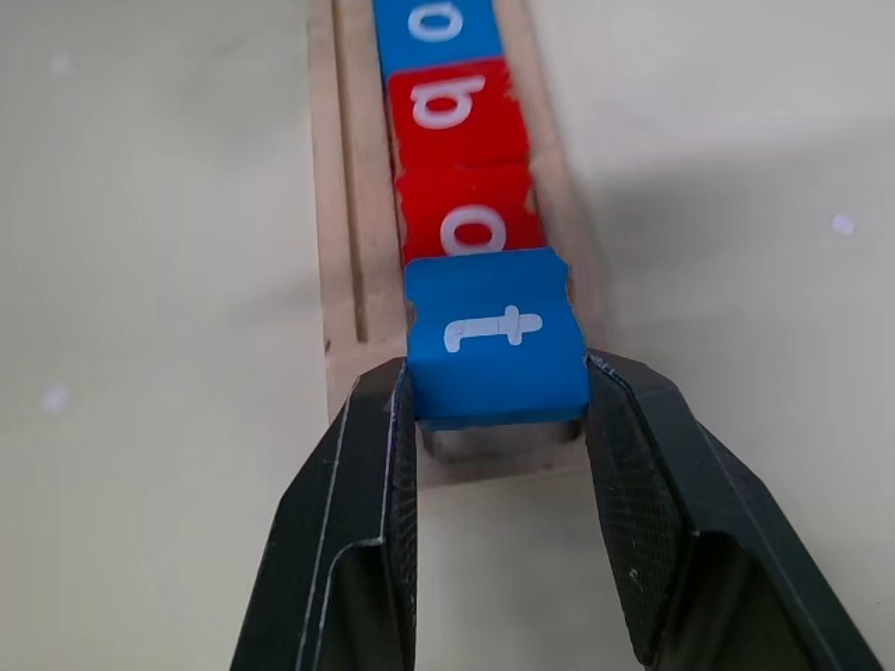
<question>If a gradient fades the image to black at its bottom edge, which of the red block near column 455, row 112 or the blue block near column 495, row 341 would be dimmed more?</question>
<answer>The blue block</answer>
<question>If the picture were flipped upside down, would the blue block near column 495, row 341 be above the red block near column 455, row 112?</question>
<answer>Yes</answer>
